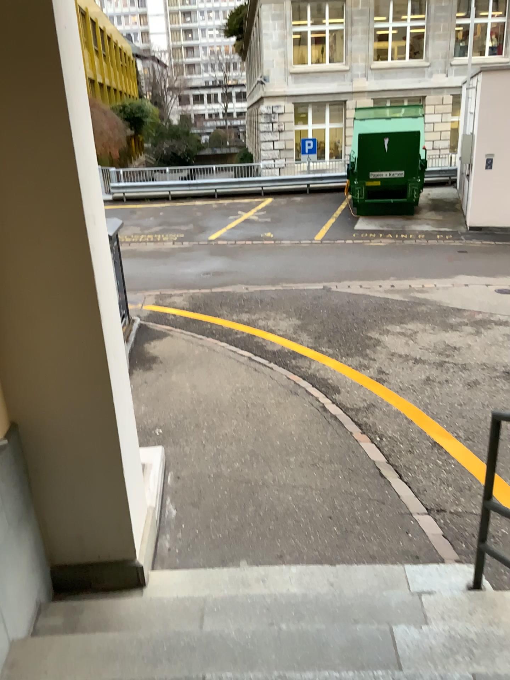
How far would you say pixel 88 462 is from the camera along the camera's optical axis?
2.68 meters

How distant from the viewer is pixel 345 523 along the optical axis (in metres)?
3.38

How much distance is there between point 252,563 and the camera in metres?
2.98

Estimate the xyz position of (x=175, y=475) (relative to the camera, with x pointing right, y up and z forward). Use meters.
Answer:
(-0.55, -1.01, 3.99)

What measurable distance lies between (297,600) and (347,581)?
0.34 metres

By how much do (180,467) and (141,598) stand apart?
1.47 metres

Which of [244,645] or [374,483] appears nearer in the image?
[244,645]

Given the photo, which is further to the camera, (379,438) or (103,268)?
(379,438)

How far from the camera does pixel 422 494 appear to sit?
11.9 ft

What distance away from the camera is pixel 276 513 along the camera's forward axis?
11.5ft

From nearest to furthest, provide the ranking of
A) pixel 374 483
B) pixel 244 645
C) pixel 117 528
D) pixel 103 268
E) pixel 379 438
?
pixel 244 645, pixel 103 268, pixel 117 528, pixel 374 483, pixel 379 438

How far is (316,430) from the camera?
4484 millimetres

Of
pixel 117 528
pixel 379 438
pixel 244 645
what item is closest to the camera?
pixel 244 645

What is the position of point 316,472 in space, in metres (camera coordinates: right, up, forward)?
(0.43, -0.97, 3.92)

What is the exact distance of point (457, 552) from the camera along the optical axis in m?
3.14

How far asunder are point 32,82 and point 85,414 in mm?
1392

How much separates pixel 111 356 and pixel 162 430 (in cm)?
216

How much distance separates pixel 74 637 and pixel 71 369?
3.57 ft

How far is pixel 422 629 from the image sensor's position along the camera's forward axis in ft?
7.44

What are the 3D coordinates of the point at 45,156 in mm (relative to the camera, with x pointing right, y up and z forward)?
(-806, 679, 2186)

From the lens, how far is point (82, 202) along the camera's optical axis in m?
2.34

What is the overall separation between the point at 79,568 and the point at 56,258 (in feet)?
5.24

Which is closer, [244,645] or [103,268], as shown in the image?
[244,645]
